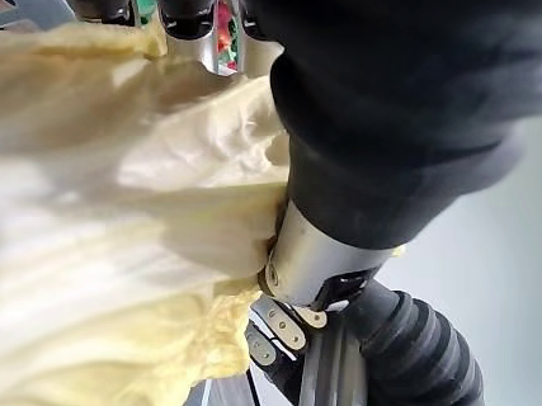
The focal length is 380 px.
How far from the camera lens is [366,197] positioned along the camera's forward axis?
0.075m

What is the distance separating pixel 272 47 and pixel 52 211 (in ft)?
0.258

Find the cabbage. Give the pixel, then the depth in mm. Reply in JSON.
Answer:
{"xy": [13, 274], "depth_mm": 82}

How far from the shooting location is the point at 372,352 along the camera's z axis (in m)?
0.161

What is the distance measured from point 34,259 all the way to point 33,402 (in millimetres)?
34

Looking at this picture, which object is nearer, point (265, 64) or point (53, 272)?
point (53, 272)

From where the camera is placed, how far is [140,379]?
0.104 metres

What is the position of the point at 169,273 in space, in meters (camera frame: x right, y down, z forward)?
(-0.028, 0.019, 0.103)

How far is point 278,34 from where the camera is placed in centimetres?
6.3

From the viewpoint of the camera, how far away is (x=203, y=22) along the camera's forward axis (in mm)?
119

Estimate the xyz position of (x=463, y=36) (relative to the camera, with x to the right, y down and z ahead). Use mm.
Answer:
(23, -20, 50)

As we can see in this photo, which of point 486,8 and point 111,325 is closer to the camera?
point 486,8

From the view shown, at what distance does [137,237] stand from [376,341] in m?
0.108

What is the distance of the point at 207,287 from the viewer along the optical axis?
0.107 metres

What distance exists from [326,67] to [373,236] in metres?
0.039

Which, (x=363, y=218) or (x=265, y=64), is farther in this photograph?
(x=265, y=64)

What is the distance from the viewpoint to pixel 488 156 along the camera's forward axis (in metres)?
0.067

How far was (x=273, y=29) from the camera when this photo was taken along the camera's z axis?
0.063 metres
